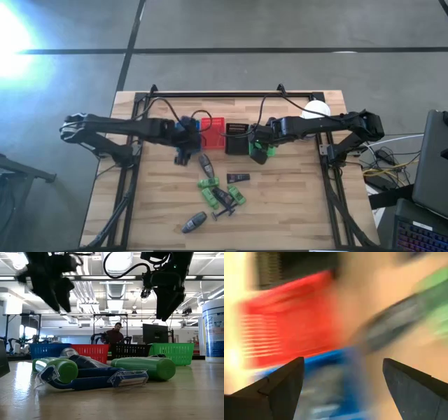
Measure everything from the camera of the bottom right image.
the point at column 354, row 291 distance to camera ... 24 centimeters
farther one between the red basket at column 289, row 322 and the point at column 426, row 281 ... the red basket at column 289, row 322
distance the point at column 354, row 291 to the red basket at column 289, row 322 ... 12 centimeters
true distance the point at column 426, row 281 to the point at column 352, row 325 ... 12 centimeters
